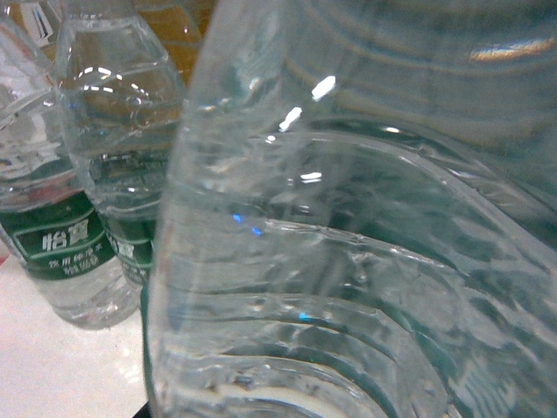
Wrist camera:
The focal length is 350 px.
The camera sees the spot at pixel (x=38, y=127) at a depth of 16.1 centimetres.
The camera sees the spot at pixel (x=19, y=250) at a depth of 18.9 centimetres.
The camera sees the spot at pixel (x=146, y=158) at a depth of 15.7 centimetres.
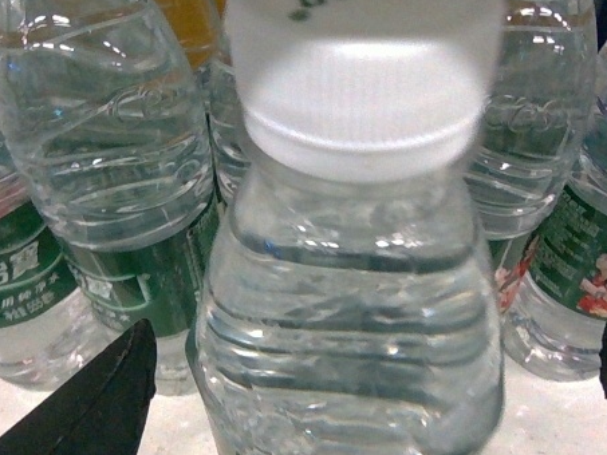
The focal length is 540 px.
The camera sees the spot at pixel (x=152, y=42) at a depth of 15.2 centimetres.
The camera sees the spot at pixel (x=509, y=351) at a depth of 27.1 centimetres.
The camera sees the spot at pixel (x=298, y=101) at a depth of 6.2 centimetres.
